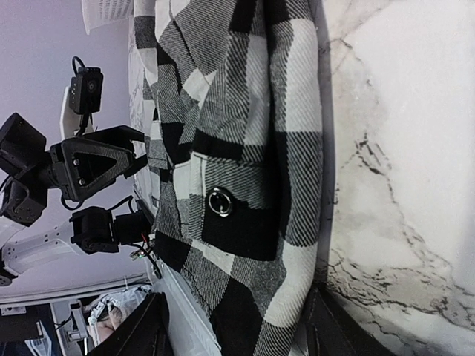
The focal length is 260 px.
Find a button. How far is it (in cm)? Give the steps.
Location: (220, 202)
Edges: (209, 194), (232, 208)
Size in the image = √((232 - 209)² + (208 - 194)²) = 27 px
Actual size ≈ 1.1 cm
Depth = focal length · actual size / size in the image = 260 · 1.1 / 27 = 10.6 cm
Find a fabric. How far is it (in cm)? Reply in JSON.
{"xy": [231, 96], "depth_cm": 8.2}
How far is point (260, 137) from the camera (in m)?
0.087
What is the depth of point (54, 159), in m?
0.233
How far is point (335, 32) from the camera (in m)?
0.070
